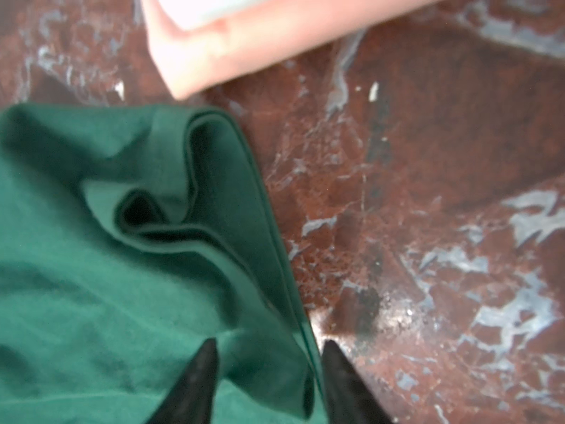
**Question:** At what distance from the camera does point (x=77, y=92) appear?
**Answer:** I'd estimate 101 millimetres.

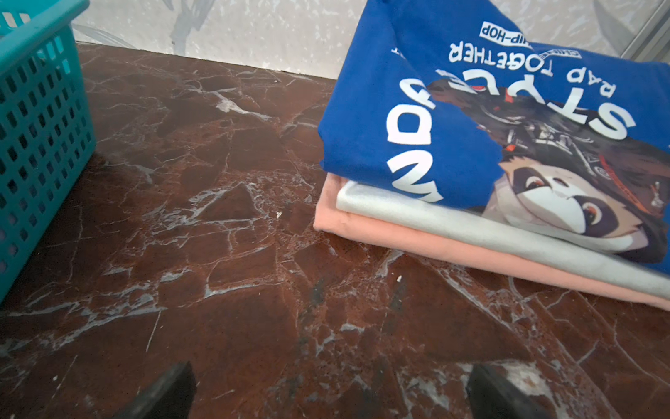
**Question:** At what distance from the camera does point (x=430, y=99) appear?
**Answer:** I'd estimate 189 millimetres.

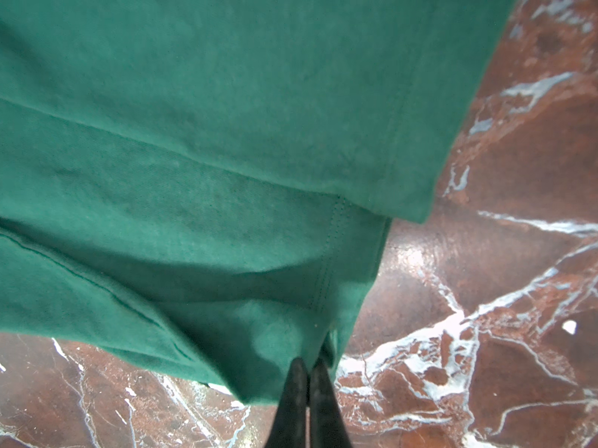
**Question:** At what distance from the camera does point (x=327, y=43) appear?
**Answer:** I'd estimate 93 millimetres.

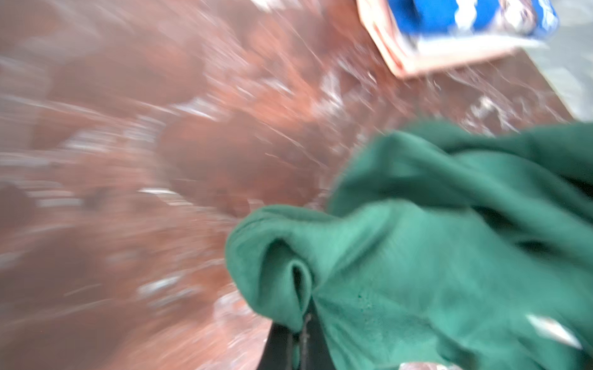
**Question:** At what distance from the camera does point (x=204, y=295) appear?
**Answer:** I'd estimate 164 millimetres.

